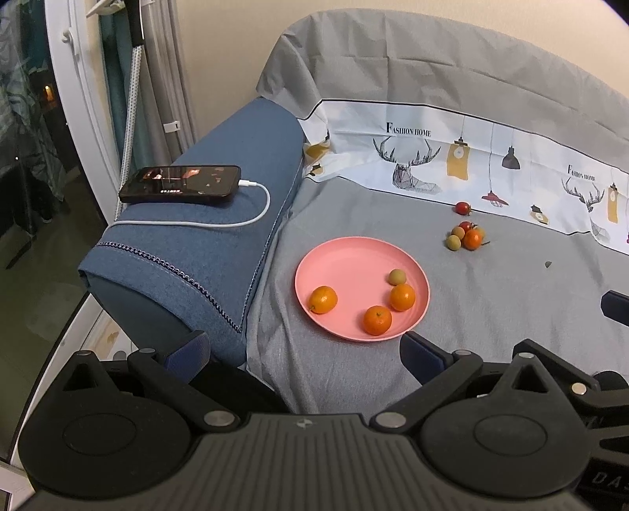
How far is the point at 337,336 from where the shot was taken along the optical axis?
37.6 cm

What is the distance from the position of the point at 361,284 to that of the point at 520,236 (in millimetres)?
417

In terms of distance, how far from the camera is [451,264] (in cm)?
47.8

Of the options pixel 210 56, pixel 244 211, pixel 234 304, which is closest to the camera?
pixel 234 304

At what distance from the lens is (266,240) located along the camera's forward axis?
456mm

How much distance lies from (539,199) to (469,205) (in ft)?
0.98

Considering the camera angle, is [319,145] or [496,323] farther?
[319,145]

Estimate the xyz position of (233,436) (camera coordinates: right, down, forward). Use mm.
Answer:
(-16, 37, 54)

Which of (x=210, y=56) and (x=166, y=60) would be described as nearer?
(x=166, y=60)

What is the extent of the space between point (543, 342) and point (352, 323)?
0.33 meters

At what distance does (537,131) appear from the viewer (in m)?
0.58

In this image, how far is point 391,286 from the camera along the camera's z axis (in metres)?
0.43

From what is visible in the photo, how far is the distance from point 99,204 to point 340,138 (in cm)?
89.5

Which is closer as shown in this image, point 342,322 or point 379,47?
point 342,322

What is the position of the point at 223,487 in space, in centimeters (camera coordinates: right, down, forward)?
(-1.5, 4.0, 3.9)

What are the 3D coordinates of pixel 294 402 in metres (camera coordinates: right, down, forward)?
(-0.015, 0.165, 0.318)

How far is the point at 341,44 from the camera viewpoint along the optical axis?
59.2cm

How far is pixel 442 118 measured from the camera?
25.10 inches

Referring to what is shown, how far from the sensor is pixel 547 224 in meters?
0.55

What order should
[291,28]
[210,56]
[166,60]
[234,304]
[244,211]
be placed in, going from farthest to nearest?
[210,56]
[166,60]
[291,28]
[244,211]
[234,304]

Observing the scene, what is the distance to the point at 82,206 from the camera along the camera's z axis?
2.930ft

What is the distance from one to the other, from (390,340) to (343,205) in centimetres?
31.2

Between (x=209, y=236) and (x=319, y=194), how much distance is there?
339 mm
